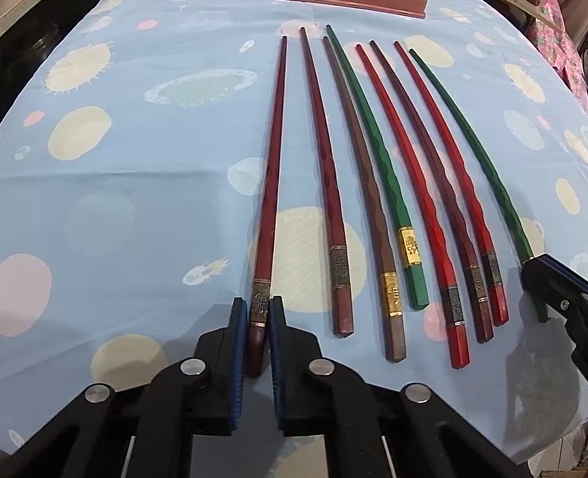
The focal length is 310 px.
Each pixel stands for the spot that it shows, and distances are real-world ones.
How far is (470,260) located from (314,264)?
0.085m

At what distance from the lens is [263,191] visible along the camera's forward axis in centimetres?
15.5

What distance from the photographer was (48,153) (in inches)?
5.90

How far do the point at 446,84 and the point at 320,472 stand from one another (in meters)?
0.278

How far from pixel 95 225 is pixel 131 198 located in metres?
0.024

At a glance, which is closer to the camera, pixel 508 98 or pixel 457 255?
pixel 457 255

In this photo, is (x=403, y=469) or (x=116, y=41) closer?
(x=403, y=469)

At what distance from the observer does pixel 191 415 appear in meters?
0.061

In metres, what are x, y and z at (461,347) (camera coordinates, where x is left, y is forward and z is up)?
(-0.081, 0.128, -0.052)

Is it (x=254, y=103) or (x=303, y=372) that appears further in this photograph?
(x=254, y=103)

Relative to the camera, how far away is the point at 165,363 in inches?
4.52

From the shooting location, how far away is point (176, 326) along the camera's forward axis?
0.122 meters

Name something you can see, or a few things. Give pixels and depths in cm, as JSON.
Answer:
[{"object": "outermost dark red chopstick", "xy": [274, 159], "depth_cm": 16.3}]

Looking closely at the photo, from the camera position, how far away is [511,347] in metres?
0.134

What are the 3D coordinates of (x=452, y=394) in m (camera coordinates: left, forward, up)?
(-0.077, 0.122, -0.074)

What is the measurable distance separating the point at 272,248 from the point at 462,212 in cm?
11.3

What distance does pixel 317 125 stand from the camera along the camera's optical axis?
0.584 feet

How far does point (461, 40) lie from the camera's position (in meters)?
0.271
